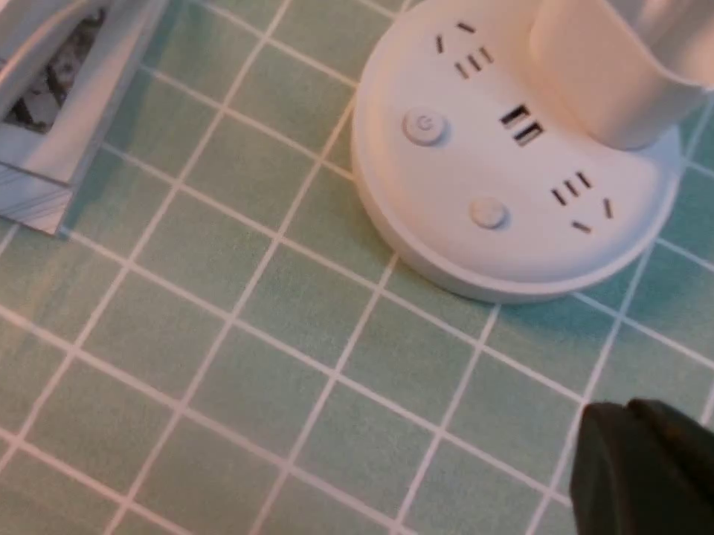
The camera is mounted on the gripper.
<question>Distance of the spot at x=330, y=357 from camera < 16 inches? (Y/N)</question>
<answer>Y</answer>
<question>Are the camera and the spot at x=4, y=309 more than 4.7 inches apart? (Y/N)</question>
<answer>Y</answer>
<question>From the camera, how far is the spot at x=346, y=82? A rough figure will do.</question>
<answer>12 inches</answer>
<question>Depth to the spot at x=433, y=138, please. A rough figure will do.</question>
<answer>10 inches</answer>
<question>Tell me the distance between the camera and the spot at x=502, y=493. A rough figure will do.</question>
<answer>10 inches</answer>
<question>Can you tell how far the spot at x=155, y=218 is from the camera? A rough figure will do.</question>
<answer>11 inches</answer>
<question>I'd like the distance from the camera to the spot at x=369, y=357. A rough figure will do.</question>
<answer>11 inches</answer>
